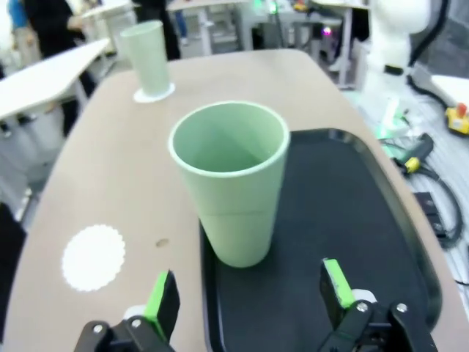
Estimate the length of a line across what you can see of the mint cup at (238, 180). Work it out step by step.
True size ≈ 7.5 cm
Edge pixels: (193, 201), (285, 160)
Size in the image = √((285 − 193)² + (201 − 160)²) = 101 px
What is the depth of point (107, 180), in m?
0.398
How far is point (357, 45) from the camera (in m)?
2.252
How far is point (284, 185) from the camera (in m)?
0.362
